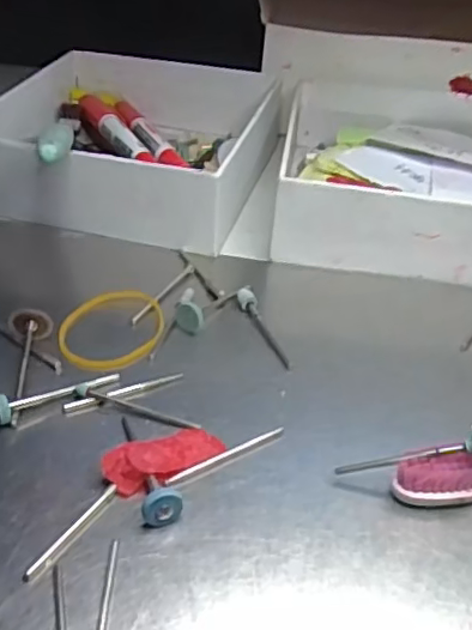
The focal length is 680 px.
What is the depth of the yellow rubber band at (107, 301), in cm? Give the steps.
Opposite edges: (57, 331), (164, 331)
True size: about 4.1 cm
Size in the image = 164 - 57 = 107 px
Depth = focal length * true size / size in the image = 680 * 4.1 / 107 = 26.1 cm
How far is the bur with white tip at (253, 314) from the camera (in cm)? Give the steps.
Opposite edges: (244, 286), (287, 370)
True size: about 3.7 cm
Size in the image = sqrt((287 - 244)^2 + (370 - 286)^2) = 94 px
Depth = focal length * true size / size in the image = 680 * 3.7 / 94 = 26.8 cm
